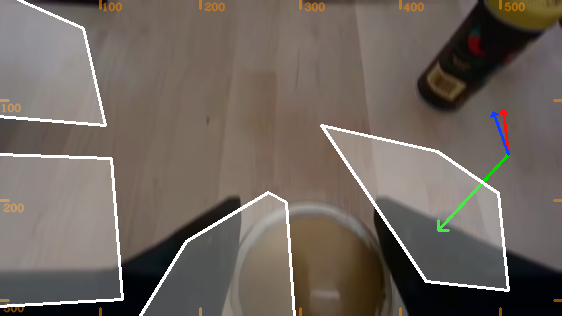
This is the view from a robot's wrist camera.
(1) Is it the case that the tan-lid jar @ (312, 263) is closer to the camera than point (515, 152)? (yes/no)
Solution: yes
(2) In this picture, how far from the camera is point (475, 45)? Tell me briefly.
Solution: 207 mm from the camera.
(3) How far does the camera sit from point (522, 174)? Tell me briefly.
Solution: Roughly 248 mm.
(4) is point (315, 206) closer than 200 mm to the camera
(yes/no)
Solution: yes
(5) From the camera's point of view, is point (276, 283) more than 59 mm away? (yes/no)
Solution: yes
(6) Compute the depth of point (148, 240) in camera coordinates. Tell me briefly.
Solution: About 204 mm.
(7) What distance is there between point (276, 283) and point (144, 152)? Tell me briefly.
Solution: That's roughly 180 mm.
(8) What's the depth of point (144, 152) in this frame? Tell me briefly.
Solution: It's about 232 mm away.
